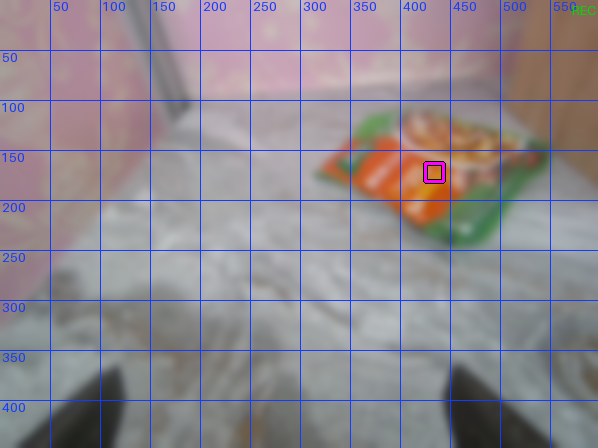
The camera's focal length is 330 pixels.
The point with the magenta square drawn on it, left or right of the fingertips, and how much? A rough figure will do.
Right by 12 cm

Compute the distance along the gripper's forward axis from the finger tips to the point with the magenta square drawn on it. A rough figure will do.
17 cm

